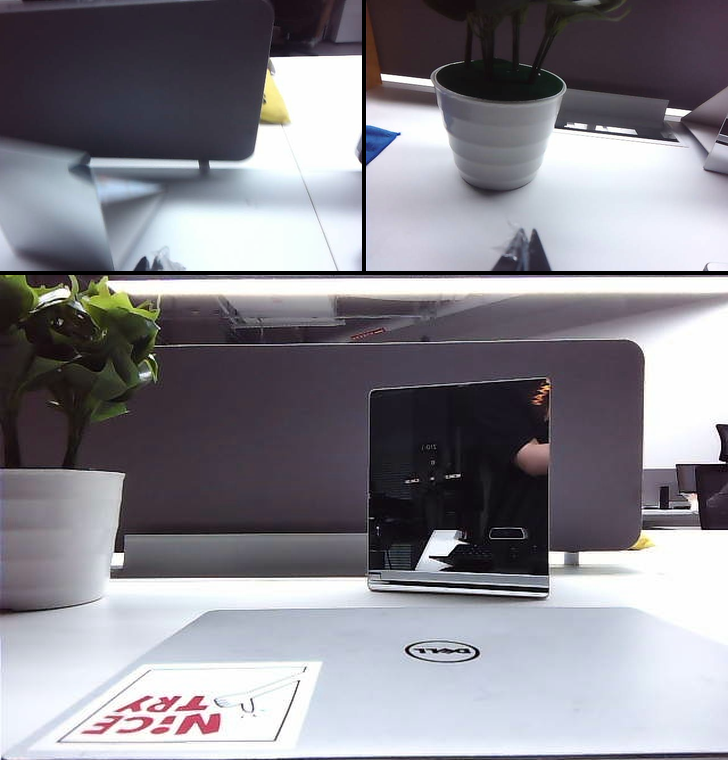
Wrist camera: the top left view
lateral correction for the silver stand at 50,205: left
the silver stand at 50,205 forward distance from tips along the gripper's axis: 0.205 metres
